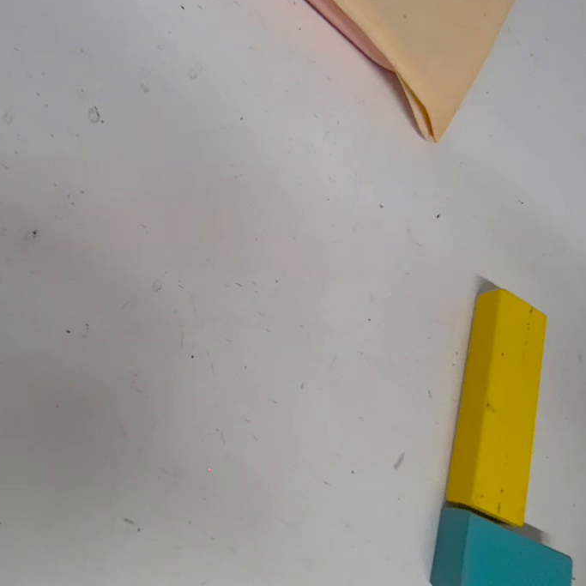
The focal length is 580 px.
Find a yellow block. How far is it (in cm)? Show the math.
Pixel: (491, 458)
Endpoints: (484, 513), (511, 293)
Apparent size = sqrt((511 - 484)^2 + (513 - 293)^2) = 222 px
Physical size: about 9.1 cm
Distance = focal length * physical size / apparent size = 580 * 9.1 / 222 = 23.8 cm
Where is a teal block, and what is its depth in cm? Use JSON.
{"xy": [491, 565], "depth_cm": 22.1}
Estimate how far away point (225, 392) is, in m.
0.20
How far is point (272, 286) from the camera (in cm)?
22.0
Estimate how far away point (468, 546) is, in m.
0.22
